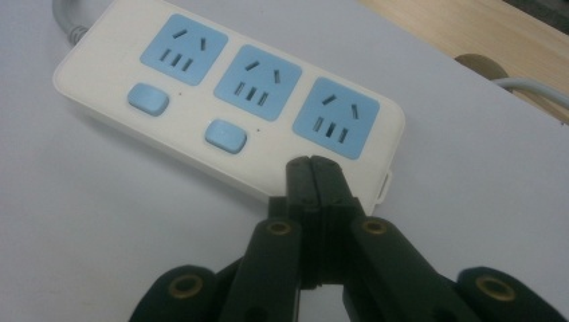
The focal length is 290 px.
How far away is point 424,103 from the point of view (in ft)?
0.59

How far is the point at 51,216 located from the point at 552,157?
11.26 inches

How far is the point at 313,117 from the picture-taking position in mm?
141

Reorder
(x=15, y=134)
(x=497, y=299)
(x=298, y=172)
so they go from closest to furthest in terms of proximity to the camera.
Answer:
(x=497, y=299), (x=298, y=172), (x=15, y=134)

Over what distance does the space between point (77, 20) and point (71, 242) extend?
0.14 m

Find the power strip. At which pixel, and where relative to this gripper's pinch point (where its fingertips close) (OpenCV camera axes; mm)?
(228,101), offset (-36, -35, 29)

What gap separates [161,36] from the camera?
5.91 inches

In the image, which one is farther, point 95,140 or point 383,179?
point 95,140

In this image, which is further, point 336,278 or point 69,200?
point 69,200

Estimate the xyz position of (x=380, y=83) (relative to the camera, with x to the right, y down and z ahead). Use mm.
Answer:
(61, -49, 184)

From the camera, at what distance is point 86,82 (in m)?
0.14

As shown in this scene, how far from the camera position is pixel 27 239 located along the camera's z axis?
0.15 metres

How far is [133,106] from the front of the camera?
139 mm

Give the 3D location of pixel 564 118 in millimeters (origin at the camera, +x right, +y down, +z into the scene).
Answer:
(195, -29, 202)

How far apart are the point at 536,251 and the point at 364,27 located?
6.59 inches

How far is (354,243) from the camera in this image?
0.226ft

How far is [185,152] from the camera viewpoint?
0.439 feet

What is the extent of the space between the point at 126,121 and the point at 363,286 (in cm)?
12.5
